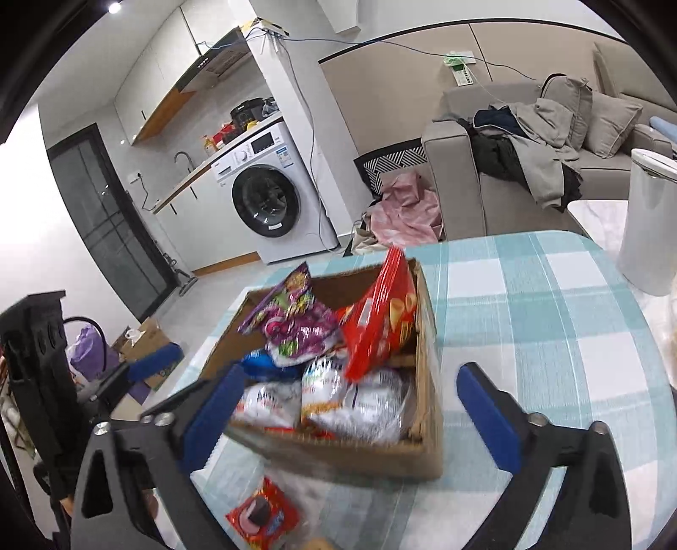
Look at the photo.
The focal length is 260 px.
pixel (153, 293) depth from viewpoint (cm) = 211.1
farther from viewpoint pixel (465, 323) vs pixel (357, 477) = pixel (465, 323)
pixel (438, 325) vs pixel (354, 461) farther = pixel (438, 325)
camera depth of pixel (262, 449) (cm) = 19.1
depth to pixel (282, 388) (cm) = 21.7
